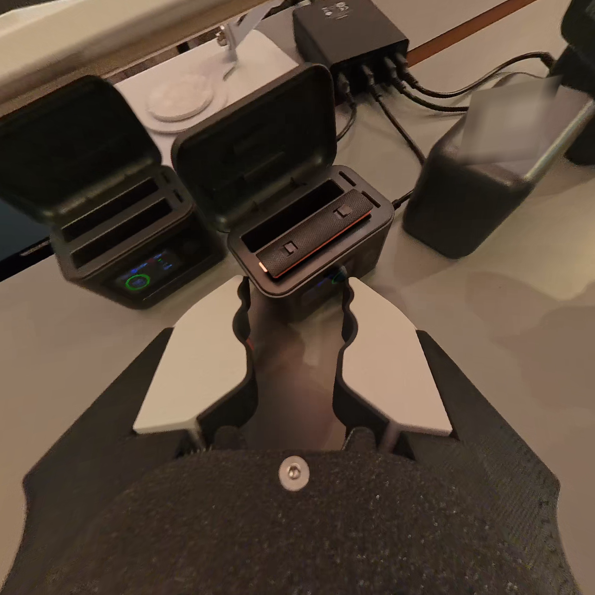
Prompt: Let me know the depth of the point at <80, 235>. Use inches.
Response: 5.6

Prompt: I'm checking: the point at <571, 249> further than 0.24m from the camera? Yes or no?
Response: no

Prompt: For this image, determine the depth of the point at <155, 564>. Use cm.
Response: 3.9

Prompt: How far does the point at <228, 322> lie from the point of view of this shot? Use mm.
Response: 92

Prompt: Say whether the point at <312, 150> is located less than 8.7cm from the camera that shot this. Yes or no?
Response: no

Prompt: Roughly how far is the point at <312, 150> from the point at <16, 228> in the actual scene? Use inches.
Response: 9.9

